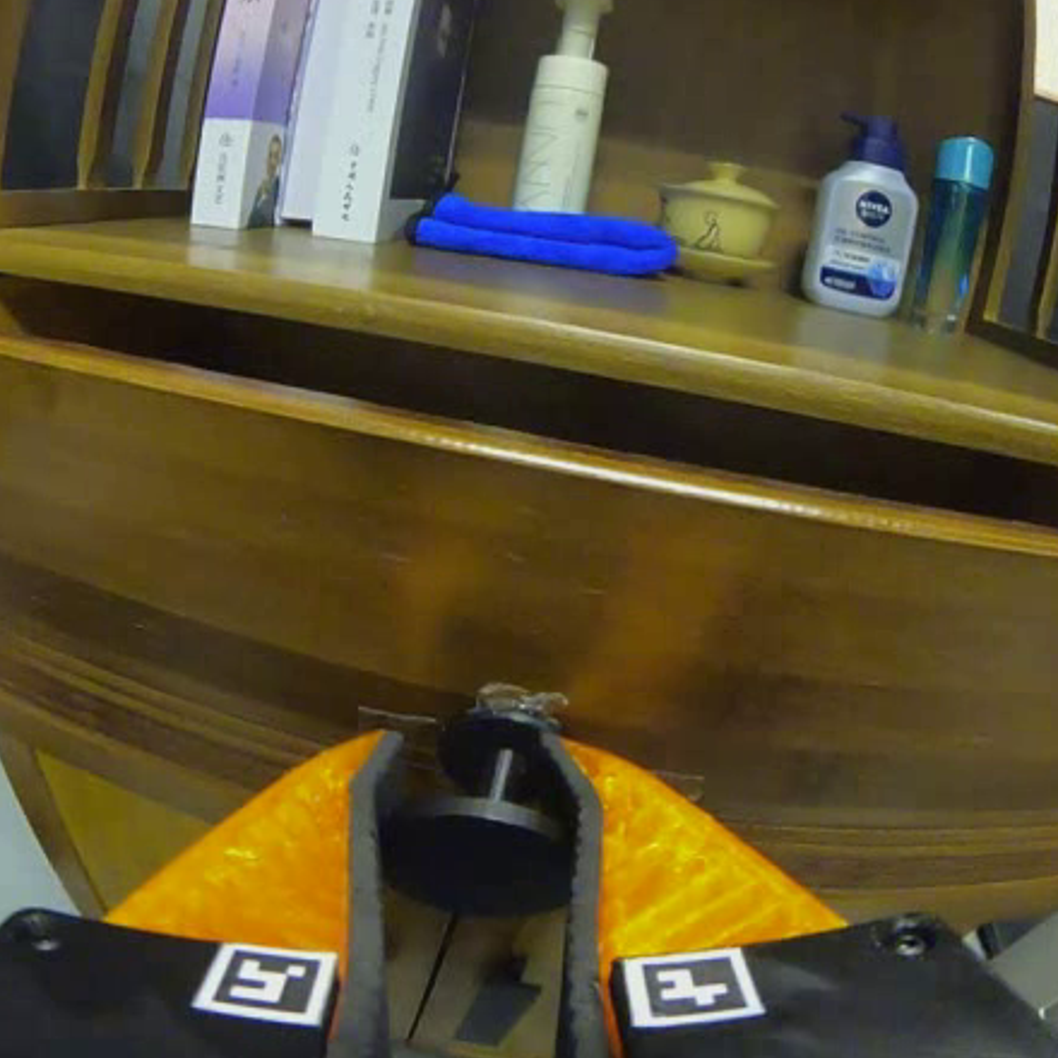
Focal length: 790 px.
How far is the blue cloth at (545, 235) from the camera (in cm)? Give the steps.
True span ≈ 13.1 cm
Edges: (419, 218), (673, 254)
Span in pixels = √((673 − 419)² + (254 − 218)²) = 257 px
Depth = focal length × true span / span in pixels = 790 × 13.1 / 257 = 40.3 cm
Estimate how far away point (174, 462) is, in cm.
14.9
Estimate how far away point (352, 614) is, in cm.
15.2
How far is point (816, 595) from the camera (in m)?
0.13
